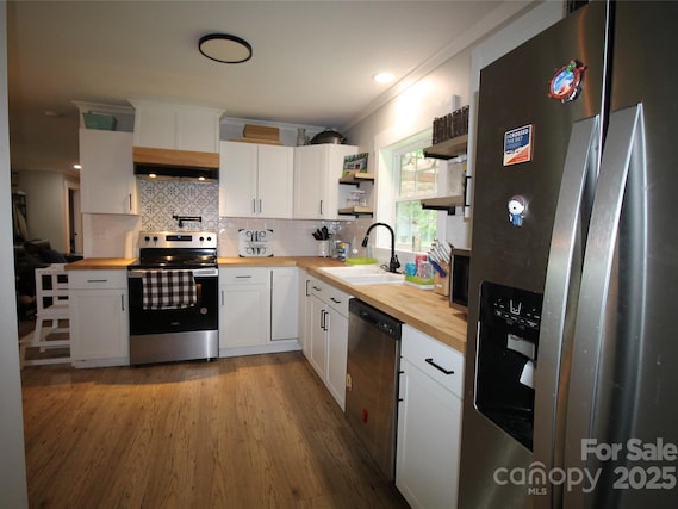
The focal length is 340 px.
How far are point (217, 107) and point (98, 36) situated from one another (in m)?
1.25

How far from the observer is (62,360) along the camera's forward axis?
2.88 metres

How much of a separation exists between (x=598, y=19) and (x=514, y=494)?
103cm

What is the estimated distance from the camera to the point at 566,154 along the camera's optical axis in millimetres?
690

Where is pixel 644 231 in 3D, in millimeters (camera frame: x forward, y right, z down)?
(576, 495, -37)

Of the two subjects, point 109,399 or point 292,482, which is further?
point 109,399

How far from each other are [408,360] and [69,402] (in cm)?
244

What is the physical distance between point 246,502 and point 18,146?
632 centimetres

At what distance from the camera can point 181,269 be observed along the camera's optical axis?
2895 millimetres

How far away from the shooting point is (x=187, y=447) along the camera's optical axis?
1.90m

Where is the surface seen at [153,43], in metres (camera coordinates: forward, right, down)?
(2.12, -1.20, -1.36)

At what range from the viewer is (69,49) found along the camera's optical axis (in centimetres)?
218

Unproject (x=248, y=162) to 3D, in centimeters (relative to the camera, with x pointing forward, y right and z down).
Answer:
(343, -94, -94)

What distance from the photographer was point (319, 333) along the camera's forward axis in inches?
104

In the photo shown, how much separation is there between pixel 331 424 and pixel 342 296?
0.84m

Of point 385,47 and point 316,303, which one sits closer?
point 385,47

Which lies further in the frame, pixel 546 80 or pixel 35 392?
pixel 35 392

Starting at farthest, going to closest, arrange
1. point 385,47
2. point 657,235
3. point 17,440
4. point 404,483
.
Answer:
point 385,47 > point 404,483 > point 17,440 > point 657,235

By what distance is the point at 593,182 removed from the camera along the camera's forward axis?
650 mm

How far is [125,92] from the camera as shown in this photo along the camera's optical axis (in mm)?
2873

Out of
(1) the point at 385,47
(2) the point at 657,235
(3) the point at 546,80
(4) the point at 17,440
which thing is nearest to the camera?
(2) the point at 657,235

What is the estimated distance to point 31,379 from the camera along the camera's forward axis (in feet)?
8.55

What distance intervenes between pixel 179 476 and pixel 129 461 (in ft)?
1.06
